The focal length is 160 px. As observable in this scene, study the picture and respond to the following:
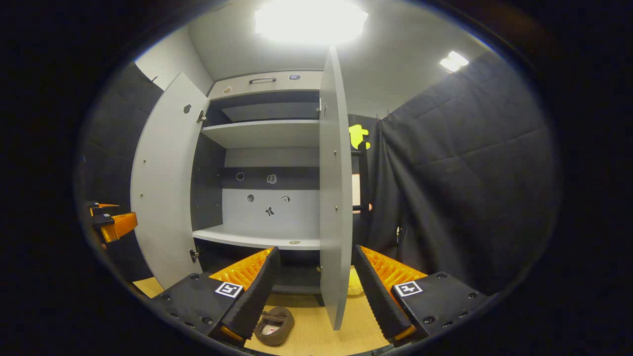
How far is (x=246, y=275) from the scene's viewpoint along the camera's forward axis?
0.087 meters

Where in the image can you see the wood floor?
(316, 336)

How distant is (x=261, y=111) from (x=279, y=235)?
0.650 metres

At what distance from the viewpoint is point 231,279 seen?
0.077 metres

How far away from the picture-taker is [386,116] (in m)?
1.309

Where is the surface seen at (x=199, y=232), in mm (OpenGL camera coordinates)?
(-449, -218, -447)

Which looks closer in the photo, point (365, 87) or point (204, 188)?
point (204, 188)

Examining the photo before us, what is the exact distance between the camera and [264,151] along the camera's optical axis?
2.496 ft

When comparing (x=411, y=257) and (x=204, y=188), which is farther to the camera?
(x=411, y=257)

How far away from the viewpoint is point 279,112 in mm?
695

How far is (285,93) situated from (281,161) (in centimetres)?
37.1

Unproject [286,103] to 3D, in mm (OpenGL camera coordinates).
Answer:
(-140, 399, -617)

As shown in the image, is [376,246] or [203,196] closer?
[203,196]

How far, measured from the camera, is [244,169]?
29.01 inches

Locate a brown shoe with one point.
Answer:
(274,326)

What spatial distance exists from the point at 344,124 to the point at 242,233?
58.6 centimetres

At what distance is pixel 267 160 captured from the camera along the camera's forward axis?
0.756 metres

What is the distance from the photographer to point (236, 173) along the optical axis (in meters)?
0.729

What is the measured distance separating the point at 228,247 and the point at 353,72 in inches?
69.25
